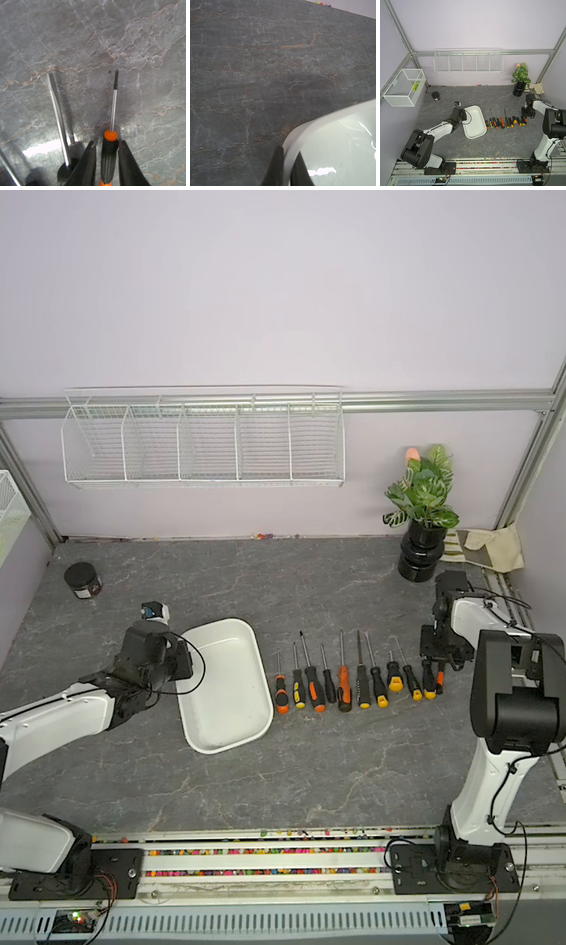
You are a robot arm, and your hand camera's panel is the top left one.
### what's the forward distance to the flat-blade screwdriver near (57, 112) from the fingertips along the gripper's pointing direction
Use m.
around 0.007 metres

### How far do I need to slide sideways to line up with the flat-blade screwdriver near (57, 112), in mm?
left by 40 millimetres

